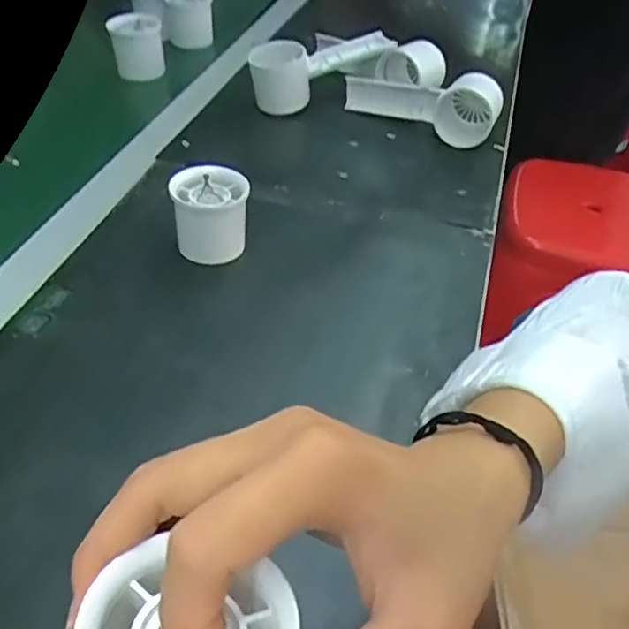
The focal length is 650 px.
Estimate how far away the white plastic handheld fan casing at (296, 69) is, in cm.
66.4
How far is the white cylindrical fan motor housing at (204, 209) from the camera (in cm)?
48.9
